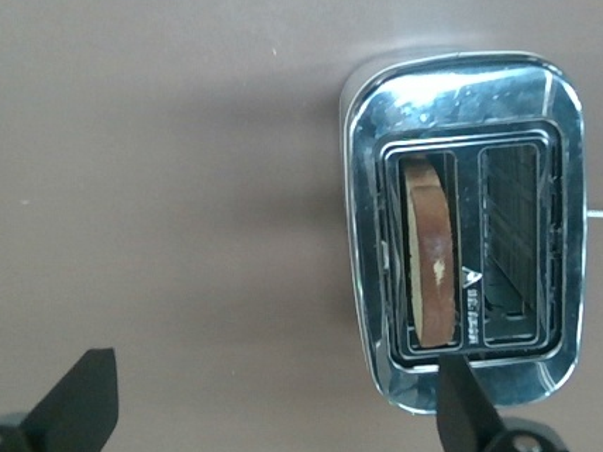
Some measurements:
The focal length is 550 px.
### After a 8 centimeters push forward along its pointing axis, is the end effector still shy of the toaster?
Yes

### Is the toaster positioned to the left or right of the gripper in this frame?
Should be right.

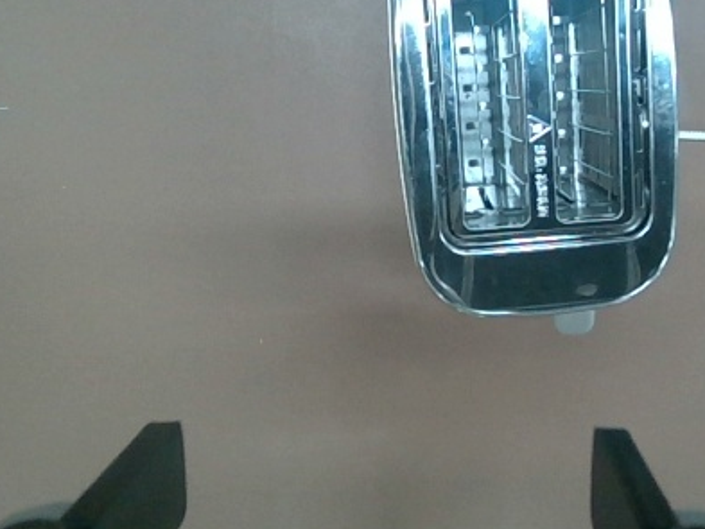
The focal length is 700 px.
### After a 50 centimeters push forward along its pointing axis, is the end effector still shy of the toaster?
No

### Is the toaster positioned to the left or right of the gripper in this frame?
Should be right.

